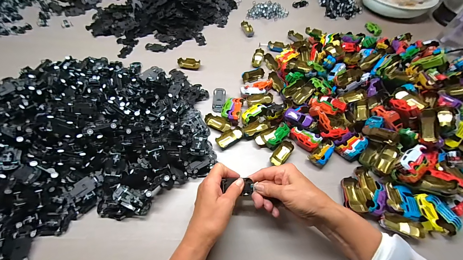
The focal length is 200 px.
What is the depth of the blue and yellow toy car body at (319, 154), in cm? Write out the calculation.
Endpoints: (312, 164), (333, 143)
True size: about 6.2 cm
Size in the image = sqrt((333 - 312)^2 + (164 - 143)^2) = 30 px
Depth = focal length * true size / size in the image = 200 * 6.2 / 30 = 41.3 cm
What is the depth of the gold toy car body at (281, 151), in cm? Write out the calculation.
Endpoints: (291, 141), (272, 165)
True size: about 6.3 cm
Size in the image = sqrt((291 - 272)^2 + (165 - 141)^2) = 31 px
Depth = focal length * true size / size in the image = 200 * 6.3 / 31 = 40.6 cm
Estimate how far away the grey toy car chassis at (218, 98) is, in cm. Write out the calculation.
Endpoints: (220, 88), (218, 112)
True size: about 6.2 cm
Size in the image = sqrt((220 - 218)^2 + (112 - 88)^2) = 24 px
Depth = focal length * true size / size in the image = 200 * 6.2 / 24 = 51.7 cm
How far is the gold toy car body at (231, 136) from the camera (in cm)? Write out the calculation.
Endpoints: (217, 144), (242, 131)
True size: about 6.3 cm
Size in the image = sqrt((242 - 217)^2 + (144 - 131)^2) = 28 px
Depth = focal length * true size / size in the image = 200 * 6.3 / 28 = 45.0 cm
